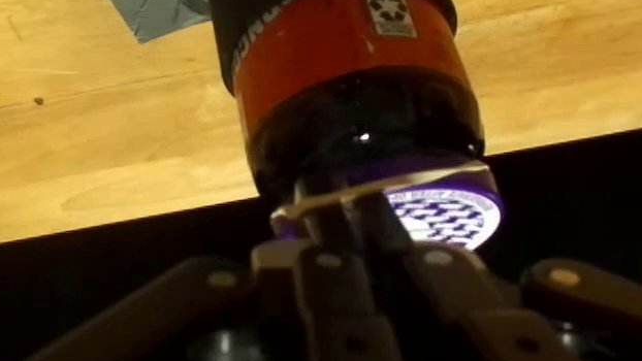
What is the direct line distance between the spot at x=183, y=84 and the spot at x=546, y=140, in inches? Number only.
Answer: 10.0
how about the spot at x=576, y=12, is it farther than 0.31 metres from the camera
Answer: yes
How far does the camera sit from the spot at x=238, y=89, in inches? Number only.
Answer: 9.3
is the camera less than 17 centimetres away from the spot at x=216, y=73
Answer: no
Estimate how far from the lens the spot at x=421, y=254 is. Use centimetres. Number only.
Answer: 13.7
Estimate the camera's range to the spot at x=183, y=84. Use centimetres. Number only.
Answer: 37.2
